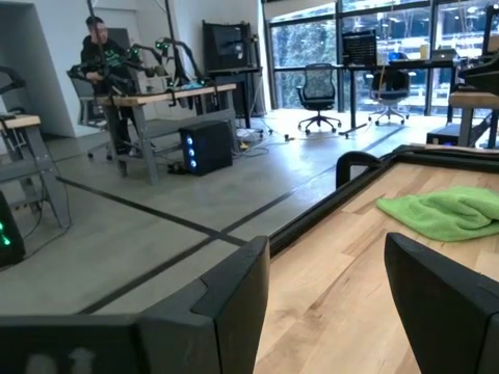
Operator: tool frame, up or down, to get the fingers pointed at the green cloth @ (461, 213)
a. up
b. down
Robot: b. down
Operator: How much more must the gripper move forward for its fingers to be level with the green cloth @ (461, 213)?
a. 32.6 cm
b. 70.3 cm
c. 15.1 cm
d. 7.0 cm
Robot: a. 32.6 cm
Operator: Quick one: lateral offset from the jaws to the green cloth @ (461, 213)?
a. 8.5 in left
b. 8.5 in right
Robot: b. 8.5 in right
